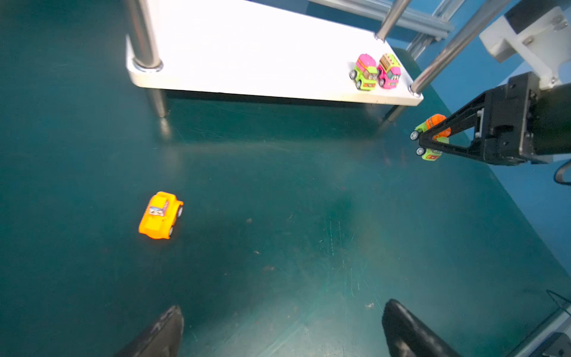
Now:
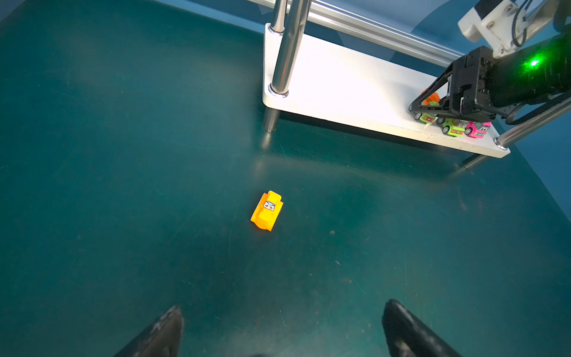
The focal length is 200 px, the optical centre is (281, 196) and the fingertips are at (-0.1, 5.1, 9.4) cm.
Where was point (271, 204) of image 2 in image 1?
[157, 209]
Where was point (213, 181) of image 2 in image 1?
[84, 194]
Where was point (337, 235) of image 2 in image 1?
[256, 222]
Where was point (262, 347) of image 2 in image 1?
out of view
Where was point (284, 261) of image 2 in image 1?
[190, 268]
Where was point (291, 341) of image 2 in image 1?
[206, 355]
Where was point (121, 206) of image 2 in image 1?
out of view
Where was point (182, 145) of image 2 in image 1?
[31, 156]
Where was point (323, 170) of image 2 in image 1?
[234, 152]
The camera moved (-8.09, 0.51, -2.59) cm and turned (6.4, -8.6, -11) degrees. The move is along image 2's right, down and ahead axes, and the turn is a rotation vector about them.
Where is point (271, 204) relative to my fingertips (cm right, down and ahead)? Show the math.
Same point in image 1: (157, 209)
Lens distortion: small
With the camera's turn undone = (157, 209) rotated by (-6.4, 8.6, 11) degrees = (192, 210)
Shift in x = 192 − 271 = -79 px
Pixels from centre = 192 − 281 = -89 px
Depth = (focal length × move right − pixels from centre × move ahead) ÷ shift = (200 × (-8.09) − (-89) × (-2.59)) ÷ (-79) = (-1618 − 230.51) ÷ (-79) = -1848.51 ÷ (-79) = 23.4 cm
Right of the camera = (x − centre x) × depth ÷ focal length = (271 − 281) × 23.4 ÷ 200 = -1.2 cm
Down from the camera = (y − centre y) × depth ÷ focal length = (204 − 196) × 23.4 ÷ 200 = 0.9 cm
Offset = (right, down, depth) − fingertips = (-1.2, 0.9, 23.4) − (-0.1, 5.1, 9.4) = (-1.1, -4.2, 14.0) cm
Would the fingertips close on that exact spot? no
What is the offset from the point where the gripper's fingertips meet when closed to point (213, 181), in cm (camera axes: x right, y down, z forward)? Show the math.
Same point in image 1: (84, 194)
Lens distortion: small
With the camera's turn undone = (84, 194) rotated by (-6.4, 8.6, 11) degrees = (138, 185)
Shift in x = 138 − 213 = -75 px
Pixels from centre = 138 − 281 = -143 px
Depth = (focal length × move right − pixels from centre × move ahead) ÷ shift = (200 × (-8.09) − (-143) × (-2.59)) ÷ (-75) = (-1618 − 370.37) ÷ (-75) = -1988.37 ÷ (-75) = 26.5 cm
Right of the camera = (x − centre x) × depth ÷ focal length = (213 − 281) × 26.5 ÷ 200 = -9.0 cm
Down from the camera = (y − centre y) × depth ÷ focal length = (181 − 196) × 26.5 ÷ 200 = -2.0 cm
Offset = (right, down, depth) − fingertips = (-9.0, -2.0, 26.5) − (-0.1, 5.1, 9.4) = (-8.9, -7.1, 17.1) cm
Would the fingertips close on that exact spot? no
